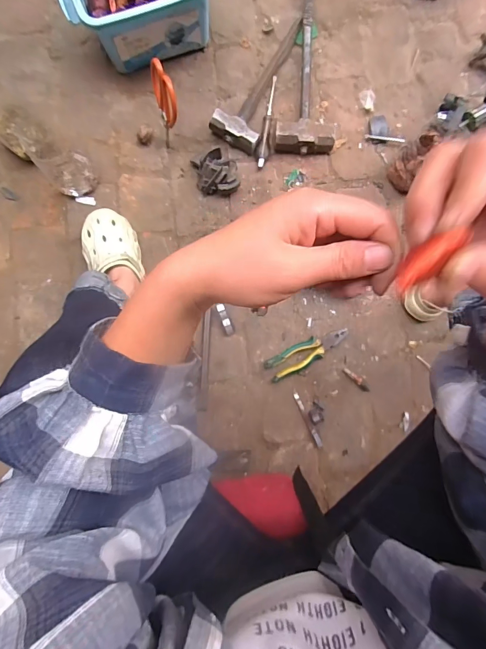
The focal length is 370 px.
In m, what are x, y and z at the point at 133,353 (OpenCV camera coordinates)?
(-0.070, 0.019, 0.234)

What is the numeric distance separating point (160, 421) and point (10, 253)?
27.81 inches

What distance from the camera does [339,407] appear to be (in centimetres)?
79.5

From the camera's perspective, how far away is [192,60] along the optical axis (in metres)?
0.81

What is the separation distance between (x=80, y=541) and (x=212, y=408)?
1.789 ft

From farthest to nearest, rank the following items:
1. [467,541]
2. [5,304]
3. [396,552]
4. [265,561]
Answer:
[5,304]
[265,561]
[467,541]
[396,552]

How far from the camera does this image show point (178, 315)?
0.760 feet

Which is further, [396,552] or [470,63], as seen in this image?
[470,63]

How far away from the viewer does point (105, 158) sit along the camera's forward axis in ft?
2.61

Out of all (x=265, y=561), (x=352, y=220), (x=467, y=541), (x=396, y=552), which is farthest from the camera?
(x=265, y=561)

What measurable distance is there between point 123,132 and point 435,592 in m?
0.91

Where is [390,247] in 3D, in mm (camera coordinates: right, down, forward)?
(81, -42, 201)

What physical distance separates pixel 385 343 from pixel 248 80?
650 mm

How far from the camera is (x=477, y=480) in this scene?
0.32 metres

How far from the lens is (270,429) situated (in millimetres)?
780

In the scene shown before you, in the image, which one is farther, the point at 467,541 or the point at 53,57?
the point at 53,57

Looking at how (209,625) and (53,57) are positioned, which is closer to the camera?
(209,625)

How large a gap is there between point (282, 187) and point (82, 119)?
45.6cm

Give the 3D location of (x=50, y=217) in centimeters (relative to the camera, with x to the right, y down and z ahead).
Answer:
(-41.3, -22.9, 78.4)

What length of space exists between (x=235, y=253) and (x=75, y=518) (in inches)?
8.05

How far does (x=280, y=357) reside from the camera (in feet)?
2.53

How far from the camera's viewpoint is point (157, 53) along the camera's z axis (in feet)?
2.50

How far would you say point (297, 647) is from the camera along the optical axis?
254 millimetres
